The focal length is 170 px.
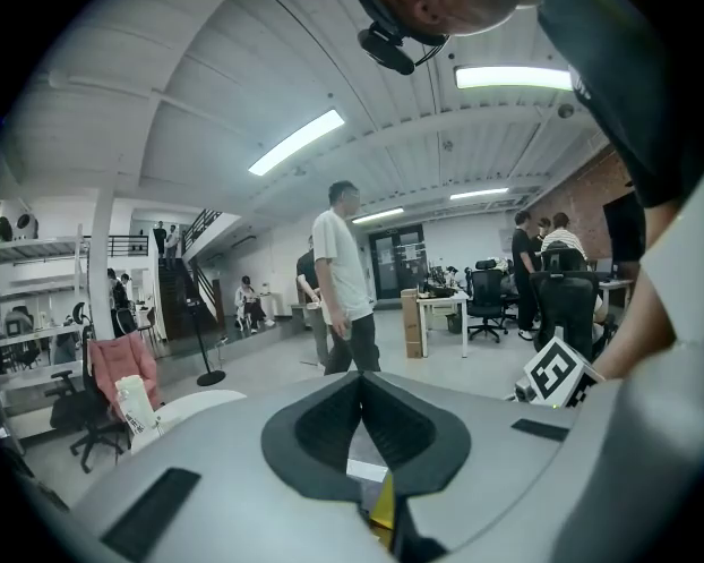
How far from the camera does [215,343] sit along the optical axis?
251.7 centimetres

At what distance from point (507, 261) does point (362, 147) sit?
3.354m

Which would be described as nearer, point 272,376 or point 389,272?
point 272,376

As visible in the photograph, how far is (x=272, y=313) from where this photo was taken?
4382mm

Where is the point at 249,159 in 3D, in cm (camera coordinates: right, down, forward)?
(-140.5, -167.2, 188.0)

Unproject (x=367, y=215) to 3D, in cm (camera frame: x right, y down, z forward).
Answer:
(33.7, -148.4, 372.6)

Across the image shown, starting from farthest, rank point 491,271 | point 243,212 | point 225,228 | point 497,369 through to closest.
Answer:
point 225,228 > point 243,212 > point 491,271 > point 497,369

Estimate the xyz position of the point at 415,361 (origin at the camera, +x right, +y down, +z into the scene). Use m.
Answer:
(0.811, 1.027, 1.981)

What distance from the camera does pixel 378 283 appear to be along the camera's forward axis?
5.570 metres

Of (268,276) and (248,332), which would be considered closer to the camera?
(248,332)

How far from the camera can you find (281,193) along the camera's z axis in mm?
2711

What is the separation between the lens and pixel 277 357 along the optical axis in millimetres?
2561

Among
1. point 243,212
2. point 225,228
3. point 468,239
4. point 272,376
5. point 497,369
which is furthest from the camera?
point 468,239

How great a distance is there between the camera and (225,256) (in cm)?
533.9

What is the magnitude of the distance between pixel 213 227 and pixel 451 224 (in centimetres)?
666.3

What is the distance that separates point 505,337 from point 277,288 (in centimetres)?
497.3

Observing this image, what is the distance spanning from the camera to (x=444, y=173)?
2721 millimetres

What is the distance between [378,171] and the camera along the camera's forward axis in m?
2.685

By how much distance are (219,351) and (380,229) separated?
16.528 feet

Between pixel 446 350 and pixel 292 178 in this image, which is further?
pixel 292 178

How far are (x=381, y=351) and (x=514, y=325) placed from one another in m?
2.388

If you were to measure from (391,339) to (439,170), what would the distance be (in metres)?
3.212

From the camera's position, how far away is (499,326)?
2181 millimetres
